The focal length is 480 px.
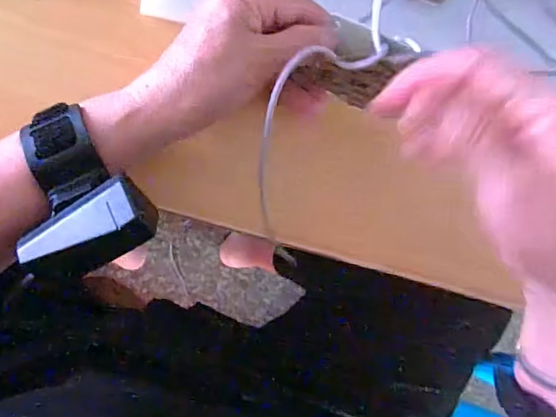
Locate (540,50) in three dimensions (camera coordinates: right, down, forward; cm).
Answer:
(17.5, -11.1, 37.2)

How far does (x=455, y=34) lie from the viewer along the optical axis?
35.4 centimetres

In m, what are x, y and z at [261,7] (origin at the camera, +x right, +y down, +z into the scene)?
(-0.012, -0.112, 0.264)

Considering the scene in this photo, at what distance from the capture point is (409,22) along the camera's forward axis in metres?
0.350

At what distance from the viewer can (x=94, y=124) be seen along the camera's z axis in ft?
0.777

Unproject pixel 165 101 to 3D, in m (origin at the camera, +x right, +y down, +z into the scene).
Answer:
(-0.061, -0.057, 0.244)

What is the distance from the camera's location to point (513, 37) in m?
0.368

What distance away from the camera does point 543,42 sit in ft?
1.225

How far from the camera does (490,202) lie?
268 millimetres

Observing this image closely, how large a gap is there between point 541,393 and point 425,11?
242 mm

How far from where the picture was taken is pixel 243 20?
25.7 centimetres

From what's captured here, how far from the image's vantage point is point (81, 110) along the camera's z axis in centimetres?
24.0

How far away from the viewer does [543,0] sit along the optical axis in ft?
1.234
